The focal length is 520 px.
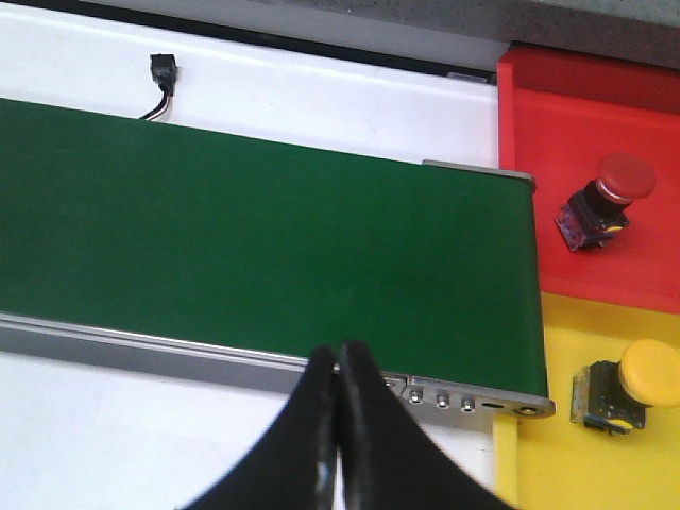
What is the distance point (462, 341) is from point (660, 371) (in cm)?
10.5

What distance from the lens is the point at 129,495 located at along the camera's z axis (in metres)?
0.302

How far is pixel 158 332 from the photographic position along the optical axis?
28.3 cm

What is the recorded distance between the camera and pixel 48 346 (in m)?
0.313

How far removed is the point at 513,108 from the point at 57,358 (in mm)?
425

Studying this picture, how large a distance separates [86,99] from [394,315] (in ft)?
1.116

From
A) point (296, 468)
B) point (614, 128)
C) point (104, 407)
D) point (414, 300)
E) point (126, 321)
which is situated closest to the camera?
point (296, 468)

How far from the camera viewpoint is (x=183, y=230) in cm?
31.6

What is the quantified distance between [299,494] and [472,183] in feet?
1.025

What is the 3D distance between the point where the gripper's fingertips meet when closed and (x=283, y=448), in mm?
44

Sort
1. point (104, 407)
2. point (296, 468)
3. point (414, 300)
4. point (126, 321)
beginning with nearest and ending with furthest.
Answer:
point (296, 468) → point (126, 321) → point (414, 300) → point (104, 407)

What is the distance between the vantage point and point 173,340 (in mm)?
282

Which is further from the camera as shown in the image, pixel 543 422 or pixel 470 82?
pixel 470 82

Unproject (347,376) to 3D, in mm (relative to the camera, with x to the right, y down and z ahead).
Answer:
(2, 24, 95)

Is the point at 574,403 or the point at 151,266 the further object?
the point at 574,403

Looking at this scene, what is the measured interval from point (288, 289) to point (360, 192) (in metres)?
0.084

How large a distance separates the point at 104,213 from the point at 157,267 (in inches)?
2.03

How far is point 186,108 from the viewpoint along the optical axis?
0.459 meters

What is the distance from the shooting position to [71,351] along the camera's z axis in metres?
0.313

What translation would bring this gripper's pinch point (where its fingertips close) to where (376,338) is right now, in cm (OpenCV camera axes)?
(1.9, 2.1, 17.4)

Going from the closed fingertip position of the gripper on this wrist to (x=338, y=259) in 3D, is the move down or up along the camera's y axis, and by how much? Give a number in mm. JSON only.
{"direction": "up", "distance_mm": 22}

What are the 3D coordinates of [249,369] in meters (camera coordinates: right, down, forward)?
(-0.050, 0.072, 0.298)

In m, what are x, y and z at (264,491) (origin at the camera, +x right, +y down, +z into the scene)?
(-0.009, 0.030, 0.064)

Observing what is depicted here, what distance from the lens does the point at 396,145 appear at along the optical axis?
45.8 cm

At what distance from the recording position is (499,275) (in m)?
0.318

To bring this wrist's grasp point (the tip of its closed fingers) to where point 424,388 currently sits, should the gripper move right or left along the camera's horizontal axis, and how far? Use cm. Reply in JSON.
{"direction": "right", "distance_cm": 4.4}

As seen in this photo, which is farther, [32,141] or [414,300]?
[32,141]
